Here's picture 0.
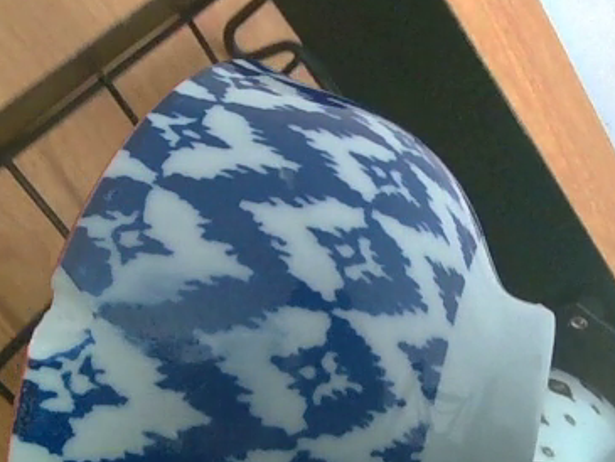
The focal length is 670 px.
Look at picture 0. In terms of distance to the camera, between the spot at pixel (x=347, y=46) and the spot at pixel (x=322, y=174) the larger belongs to the spot at pixel (x=347, y=46).
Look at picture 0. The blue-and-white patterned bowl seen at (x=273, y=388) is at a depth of 7.4 centimeters.
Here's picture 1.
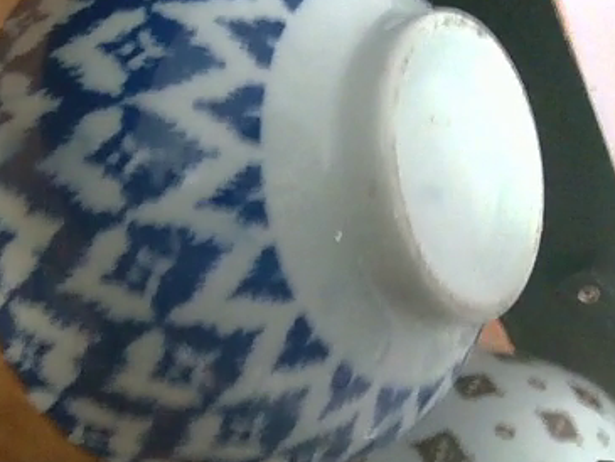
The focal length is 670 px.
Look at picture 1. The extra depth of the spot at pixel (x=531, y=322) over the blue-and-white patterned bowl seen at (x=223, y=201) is 12.1 centimeters.
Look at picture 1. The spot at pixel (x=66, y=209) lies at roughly 8.9 centimeters from the camera.
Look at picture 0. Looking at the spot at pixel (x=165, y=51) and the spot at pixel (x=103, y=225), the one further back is the spot at pixel (x=165, y=51).
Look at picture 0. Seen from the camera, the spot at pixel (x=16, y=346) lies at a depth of 14.2 centimeters.
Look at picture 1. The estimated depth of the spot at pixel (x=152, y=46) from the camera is 9.1 centimeters.
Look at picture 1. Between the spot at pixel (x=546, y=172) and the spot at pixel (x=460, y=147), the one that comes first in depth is the spot at pixel (x=460, y=147).
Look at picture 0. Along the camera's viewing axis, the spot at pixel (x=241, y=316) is 7.5 centimeters out.
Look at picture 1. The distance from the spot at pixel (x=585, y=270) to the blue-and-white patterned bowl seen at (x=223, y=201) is 13.4 centimeters.
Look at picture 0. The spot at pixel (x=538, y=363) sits 9.4 centimeters from the camera.
